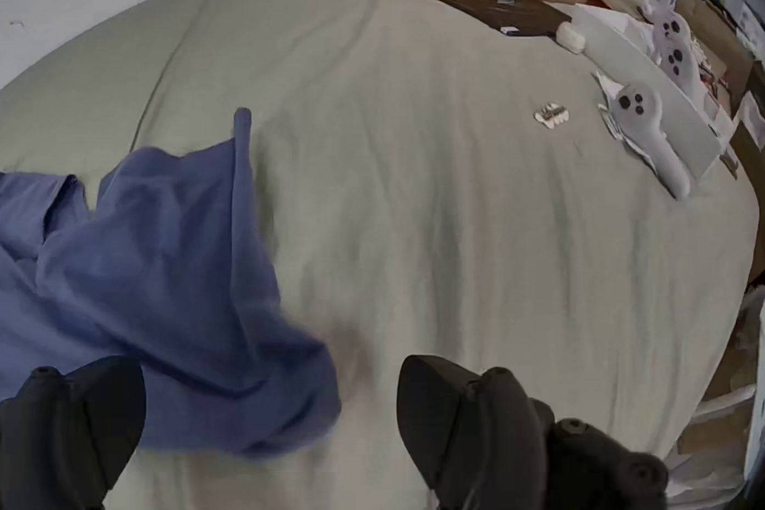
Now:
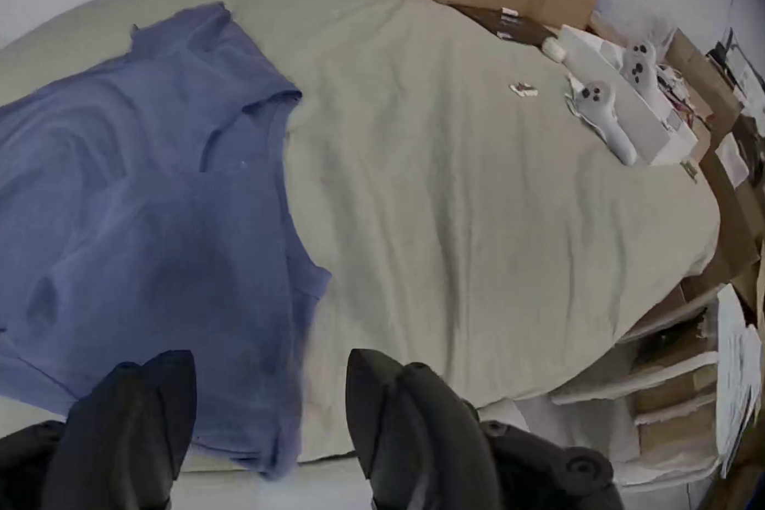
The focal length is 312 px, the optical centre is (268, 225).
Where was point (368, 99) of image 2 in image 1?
[328, 196]
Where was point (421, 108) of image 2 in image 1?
[411, 199]
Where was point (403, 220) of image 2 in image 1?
[369, 431]
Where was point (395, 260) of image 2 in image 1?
[351, 492]
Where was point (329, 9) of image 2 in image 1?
[281, 35]
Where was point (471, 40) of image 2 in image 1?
[471, 46]
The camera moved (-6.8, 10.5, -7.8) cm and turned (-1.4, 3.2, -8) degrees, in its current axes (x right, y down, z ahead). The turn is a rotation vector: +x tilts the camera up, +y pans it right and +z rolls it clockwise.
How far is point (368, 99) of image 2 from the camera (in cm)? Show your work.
Same point in image 1: (328, 196)
Lens distortion: too large to triangulate
Depth ≈ 28.1 cm
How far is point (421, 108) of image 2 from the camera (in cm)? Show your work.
Same point in image 1: (411, 199)
Lens distortion: too large to triangulate
Depth ≈ 26.9 cm
